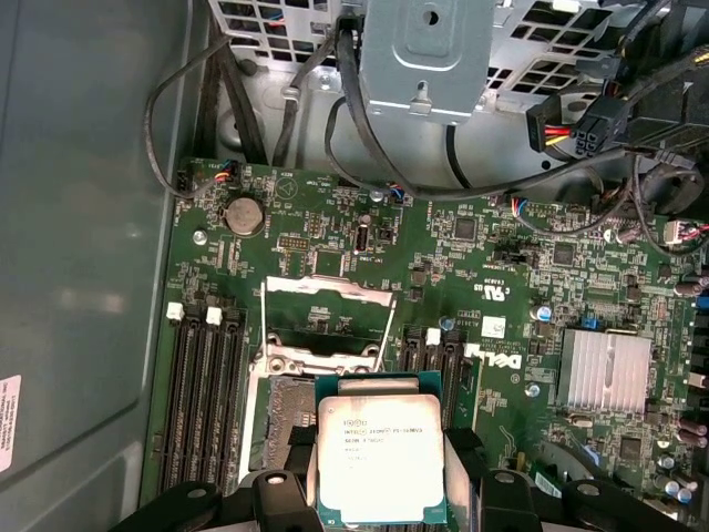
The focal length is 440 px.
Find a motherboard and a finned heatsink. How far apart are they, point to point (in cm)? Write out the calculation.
Motherboard: at (557, 338), depth ≈ 24.8 cm
Finned heatsink: at (604, 366), depth ≈ 23.7 cm
Difference across the image ≈ 2.5 cm
Depth difference = 24.8 - 23.7 = 1.1 cm
Total distance = sqrt(difference across the image^2 + depth difference^2) = sqrt(2.5^2 + 1.1^2) = 2.7 cm
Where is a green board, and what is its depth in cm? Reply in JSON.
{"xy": [432, 254], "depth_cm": 24.6}
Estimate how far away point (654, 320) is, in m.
0.25
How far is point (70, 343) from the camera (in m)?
0.17
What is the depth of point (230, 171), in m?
0.23
